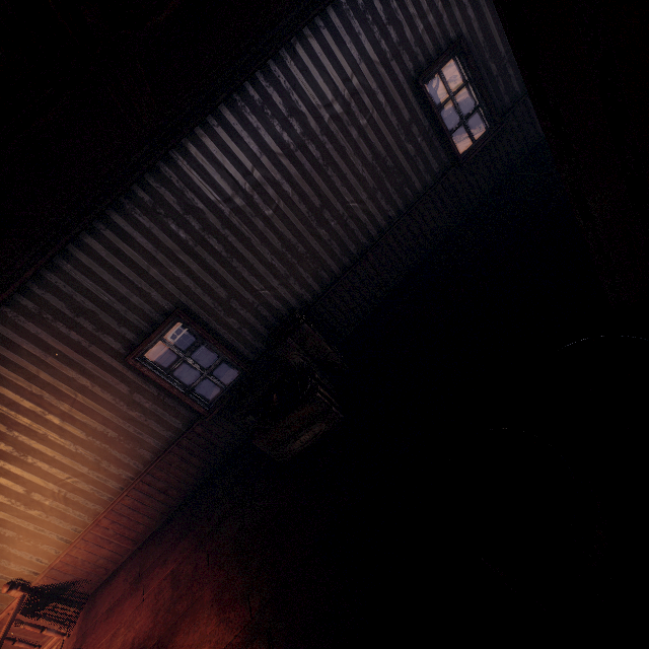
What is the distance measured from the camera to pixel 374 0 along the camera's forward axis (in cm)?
456

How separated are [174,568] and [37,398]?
299cm

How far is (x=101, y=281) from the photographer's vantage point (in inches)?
170

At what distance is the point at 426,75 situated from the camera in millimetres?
4992

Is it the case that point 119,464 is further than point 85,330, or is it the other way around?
point 119,464

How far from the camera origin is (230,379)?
1305 centimetres

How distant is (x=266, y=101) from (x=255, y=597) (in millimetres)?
5921

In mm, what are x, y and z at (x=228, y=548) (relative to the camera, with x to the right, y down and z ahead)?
(-1186, 2767, 4016)

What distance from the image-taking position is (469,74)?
17.3 feet

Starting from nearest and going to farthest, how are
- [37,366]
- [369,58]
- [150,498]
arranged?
[37,366]
[369,58]
[150,498]

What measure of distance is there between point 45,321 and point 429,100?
6.39 meters

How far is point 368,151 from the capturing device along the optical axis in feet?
16.6

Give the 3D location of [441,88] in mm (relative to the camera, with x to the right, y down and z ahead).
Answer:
(14449, -29085, 40031)

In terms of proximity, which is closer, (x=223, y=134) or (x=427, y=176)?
(x=223, y=134)

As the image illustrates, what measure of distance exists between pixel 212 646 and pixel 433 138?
725cm

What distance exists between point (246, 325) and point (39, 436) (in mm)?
3239

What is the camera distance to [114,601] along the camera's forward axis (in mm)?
4801

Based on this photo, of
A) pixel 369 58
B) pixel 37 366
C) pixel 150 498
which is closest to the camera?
pixel 37 366

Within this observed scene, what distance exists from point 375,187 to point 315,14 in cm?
231

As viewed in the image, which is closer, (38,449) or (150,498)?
(38,449)

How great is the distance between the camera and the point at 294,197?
4.88 meters

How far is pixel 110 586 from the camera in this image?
5152mm

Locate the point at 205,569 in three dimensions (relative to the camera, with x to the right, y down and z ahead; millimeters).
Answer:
(-1479, 3039, 4027)
